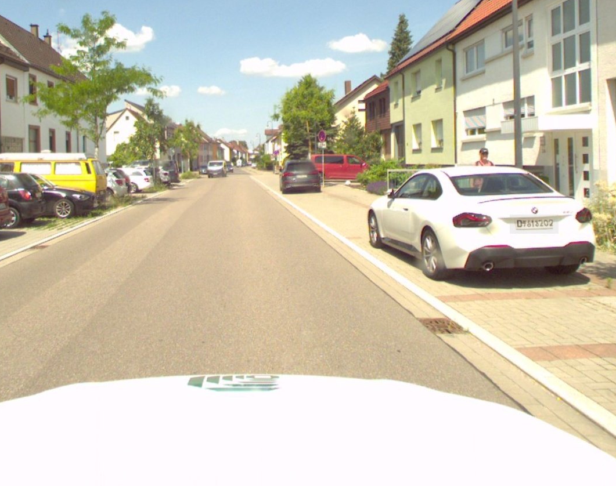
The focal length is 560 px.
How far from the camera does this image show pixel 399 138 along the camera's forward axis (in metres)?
36.9

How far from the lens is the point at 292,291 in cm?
702

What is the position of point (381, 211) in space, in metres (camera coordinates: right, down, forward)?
(1.15, -0.55, 9.69)

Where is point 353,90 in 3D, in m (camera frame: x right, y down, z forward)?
(5.10, -17.70, 65.95)

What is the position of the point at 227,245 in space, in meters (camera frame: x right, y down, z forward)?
(-1.56, 0.04, 10.59)

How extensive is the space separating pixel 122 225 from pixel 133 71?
9.15 metres

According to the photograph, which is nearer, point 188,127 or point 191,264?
point 191,264

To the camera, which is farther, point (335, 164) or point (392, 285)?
point (335, 164)

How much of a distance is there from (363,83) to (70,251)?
60076mm

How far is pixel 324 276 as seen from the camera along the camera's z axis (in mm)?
7855

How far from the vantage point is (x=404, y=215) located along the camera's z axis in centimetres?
843

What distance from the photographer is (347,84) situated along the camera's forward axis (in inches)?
2846

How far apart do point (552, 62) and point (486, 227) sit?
14506 mm

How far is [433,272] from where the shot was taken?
7.53 metres

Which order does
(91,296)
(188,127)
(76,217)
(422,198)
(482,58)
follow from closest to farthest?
1. (91,296)
2. (422,198)
3. (76,217)
4. (482,58)
5. (188,127)

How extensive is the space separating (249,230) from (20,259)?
5.19 metres

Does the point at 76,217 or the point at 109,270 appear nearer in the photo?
the point at 109,270

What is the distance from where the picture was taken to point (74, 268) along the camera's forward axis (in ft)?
27.4

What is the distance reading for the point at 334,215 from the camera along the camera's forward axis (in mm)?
16298

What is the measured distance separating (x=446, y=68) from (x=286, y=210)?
13470 mm

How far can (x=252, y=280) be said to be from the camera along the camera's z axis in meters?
7.44

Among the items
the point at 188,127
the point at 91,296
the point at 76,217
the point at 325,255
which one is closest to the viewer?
the point at 91,296

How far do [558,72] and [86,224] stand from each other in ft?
49.2
